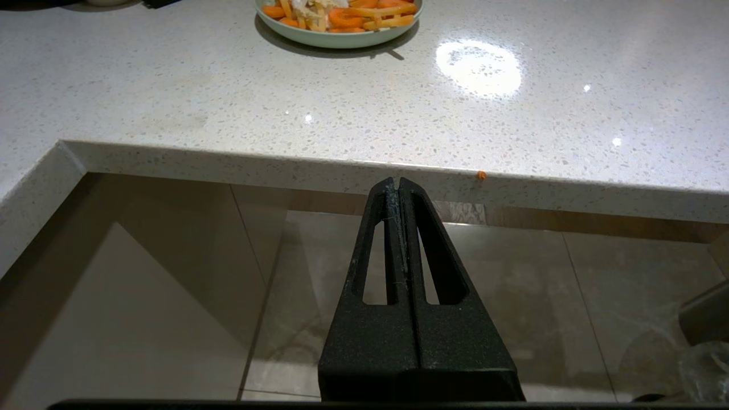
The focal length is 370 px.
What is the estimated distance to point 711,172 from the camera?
288 mm

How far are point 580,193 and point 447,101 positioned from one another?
137 millimetres

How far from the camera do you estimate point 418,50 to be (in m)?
0.403

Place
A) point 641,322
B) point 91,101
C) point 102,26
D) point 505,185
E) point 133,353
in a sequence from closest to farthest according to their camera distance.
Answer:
point 505,185, point 91,101, point 102,26, point 133,353, point 641,322

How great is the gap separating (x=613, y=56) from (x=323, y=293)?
0.965m

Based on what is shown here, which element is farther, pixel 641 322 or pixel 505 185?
pixel 641 322

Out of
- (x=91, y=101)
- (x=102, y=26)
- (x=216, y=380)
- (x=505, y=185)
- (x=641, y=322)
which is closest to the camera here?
(x=505, y=185)

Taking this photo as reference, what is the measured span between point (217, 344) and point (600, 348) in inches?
41.41

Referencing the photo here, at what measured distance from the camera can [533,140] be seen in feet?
1.011

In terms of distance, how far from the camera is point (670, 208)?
0.297 meters

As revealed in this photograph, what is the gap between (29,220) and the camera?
0.917 ft

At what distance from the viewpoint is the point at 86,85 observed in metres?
0.344

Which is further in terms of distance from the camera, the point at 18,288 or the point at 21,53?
the point at 21,53

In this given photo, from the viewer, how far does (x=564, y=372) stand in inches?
41.09

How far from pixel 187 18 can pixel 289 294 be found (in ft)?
2.881

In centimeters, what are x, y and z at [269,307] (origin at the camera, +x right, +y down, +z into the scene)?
(-29.3, 28.9, 113.9)

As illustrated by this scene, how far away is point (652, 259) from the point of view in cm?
130.0

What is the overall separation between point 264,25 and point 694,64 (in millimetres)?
483

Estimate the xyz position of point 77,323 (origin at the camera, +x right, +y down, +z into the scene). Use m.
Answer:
(-0.285, 0.109, 0.366)

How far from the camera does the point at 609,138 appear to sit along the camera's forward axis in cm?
31.4

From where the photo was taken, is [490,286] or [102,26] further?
[490,286]

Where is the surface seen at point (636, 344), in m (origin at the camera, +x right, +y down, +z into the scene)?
(0.806, 0.390, 1.101)

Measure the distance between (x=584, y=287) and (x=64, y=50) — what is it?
1395 mm
